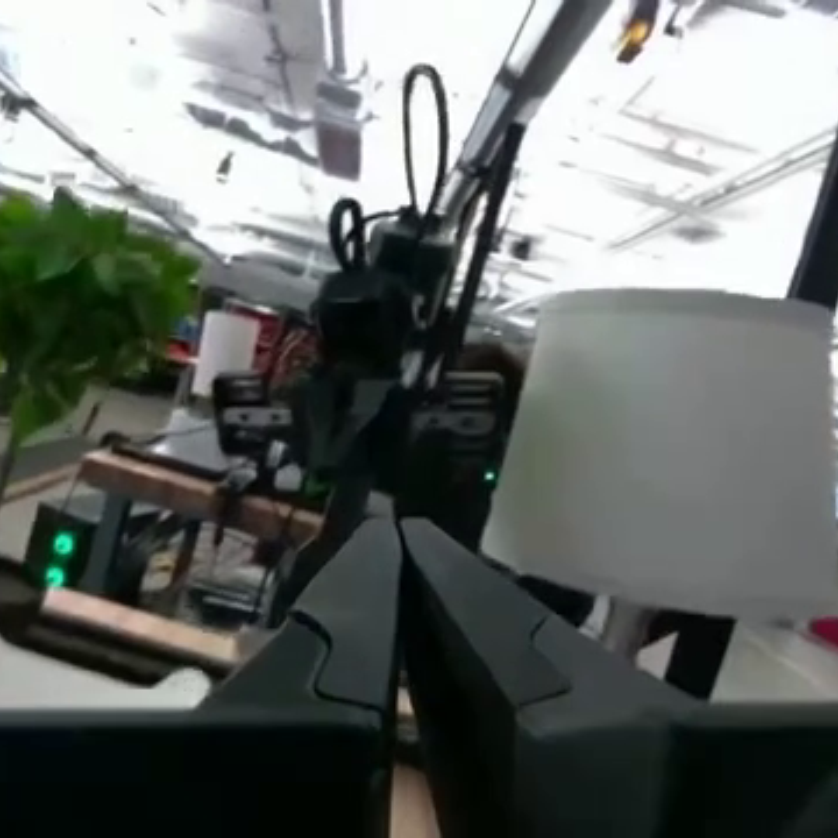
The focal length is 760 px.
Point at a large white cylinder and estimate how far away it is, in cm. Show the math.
Location: (659, 443)
Edges: (663, 289), (663, 611)
Apparent span = 611 - 289 = 322 px
Actual span: about 20.8 cm
Depth = focal length * actual span / apparent span = 760 * 20.8 / 322 = 49.1 cm
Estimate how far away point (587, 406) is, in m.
0.517
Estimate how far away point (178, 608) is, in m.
2.820
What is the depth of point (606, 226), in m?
5.106
